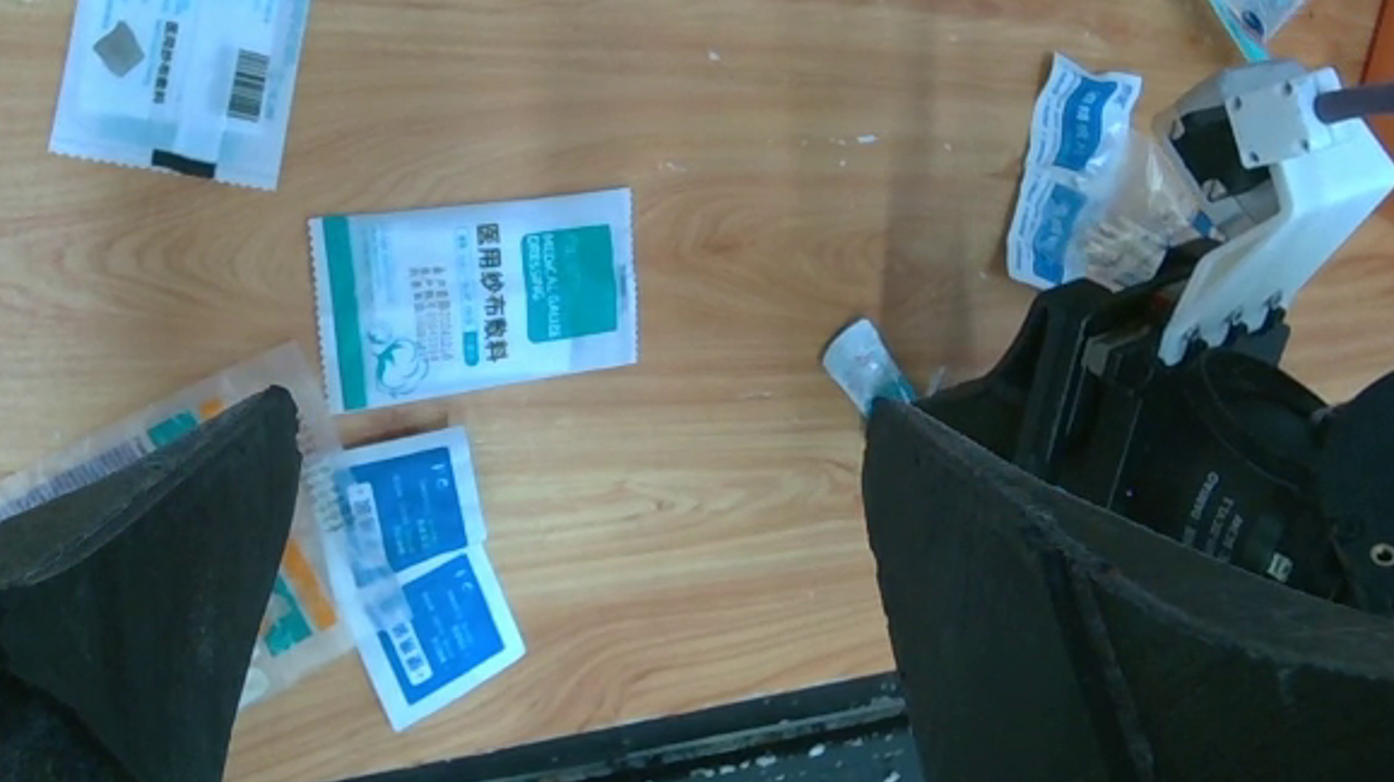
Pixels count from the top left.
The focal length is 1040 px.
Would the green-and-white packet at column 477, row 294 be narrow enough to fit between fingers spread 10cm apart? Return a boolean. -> true
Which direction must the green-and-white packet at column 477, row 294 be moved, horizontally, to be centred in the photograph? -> right
